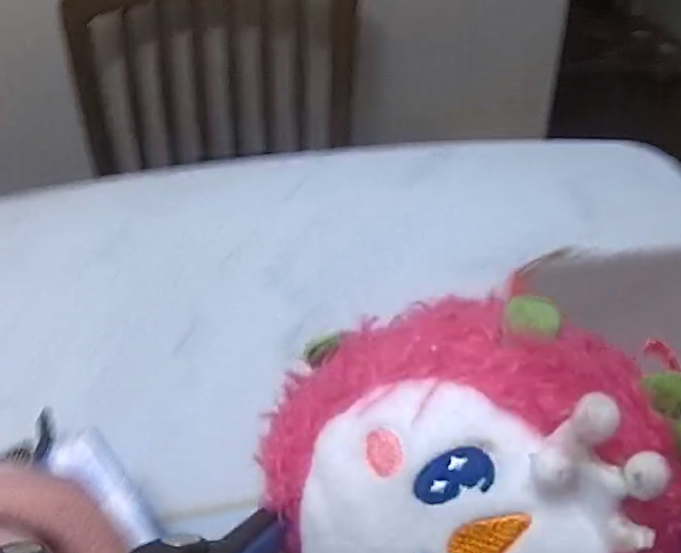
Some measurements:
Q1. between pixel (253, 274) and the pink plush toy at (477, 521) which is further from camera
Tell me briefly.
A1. It would be pixel (253, 274).

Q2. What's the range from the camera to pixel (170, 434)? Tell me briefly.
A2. Close to 353 millimetres.

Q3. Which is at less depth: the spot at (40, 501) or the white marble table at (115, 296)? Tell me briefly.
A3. the spot at (40, 501)

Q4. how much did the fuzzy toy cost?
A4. can't tell from the photo

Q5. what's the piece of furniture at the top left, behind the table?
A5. a wooden chair with a slatted back

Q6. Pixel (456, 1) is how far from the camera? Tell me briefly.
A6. 1180 millimetres or so.

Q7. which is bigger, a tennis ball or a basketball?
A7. a basketball

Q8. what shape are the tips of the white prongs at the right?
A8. the tips are round, like little balls.

